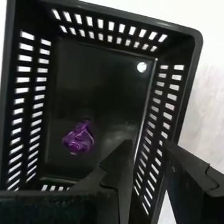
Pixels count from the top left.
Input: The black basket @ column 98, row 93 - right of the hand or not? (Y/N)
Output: N
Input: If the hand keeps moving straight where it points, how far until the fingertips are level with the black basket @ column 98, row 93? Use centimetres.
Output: 7.1
